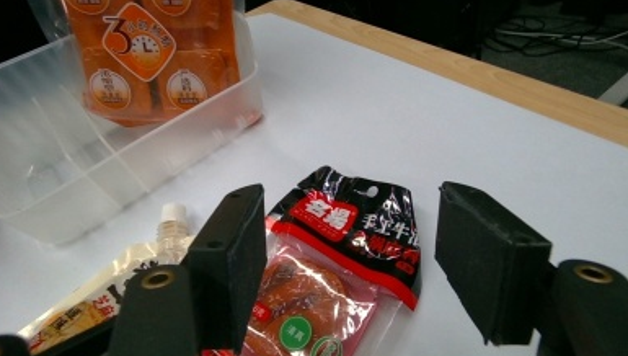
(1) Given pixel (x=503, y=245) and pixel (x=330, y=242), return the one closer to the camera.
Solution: pixel (x=503, y=245)
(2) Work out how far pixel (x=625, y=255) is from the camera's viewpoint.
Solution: 20.1 centimeters
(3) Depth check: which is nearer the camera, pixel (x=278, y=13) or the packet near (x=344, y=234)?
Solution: the packet near (x=344, y=234)
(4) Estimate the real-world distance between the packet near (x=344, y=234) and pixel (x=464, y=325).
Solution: 8.5 centimeters
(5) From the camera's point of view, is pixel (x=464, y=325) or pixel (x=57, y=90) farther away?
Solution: pixel (x=57, y=90)
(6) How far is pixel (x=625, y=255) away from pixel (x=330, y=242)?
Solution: 17.3 centimeters
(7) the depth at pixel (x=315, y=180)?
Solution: 26.5 centimeters
